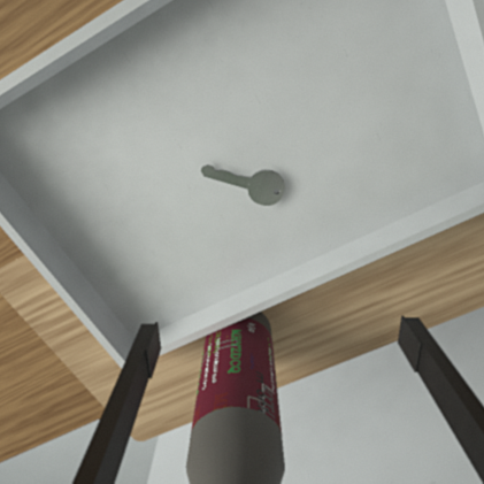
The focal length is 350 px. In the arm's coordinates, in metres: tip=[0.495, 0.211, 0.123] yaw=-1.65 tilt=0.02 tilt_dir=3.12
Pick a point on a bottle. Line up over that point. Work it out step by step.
Bottle: at (237, 408)
Spot straight below the gripper: (264, 216)
Gap right in the image: about -0.019 m
Gap up in the image: about -0.074 m
Image right, in the arm's axes = (cos(yaw), sin(yaw)) = (cos(-1.65), sin(-1.65)) = (-0.079, -0.997)
Image up, in the arm's axes = (-sin(yaw), cos(yaw)) = (0.997, -0.079)
Move = gap right * image right + gap up * image up = -0.019 * (-0.079, -0.997) + (-0.074) * (0.997, -0.079) = (-0.072, 0.025) m
Target = tip + move = (0.495, 0.211) + (-0.072, 0.025) = (0.423, 0.236) m
Distance to move = sqrt((-0.072)^2 + 0.025^2) = 0.076 m
Already lined up (within 0.02 m)? 0.076 >= 0.02, so no
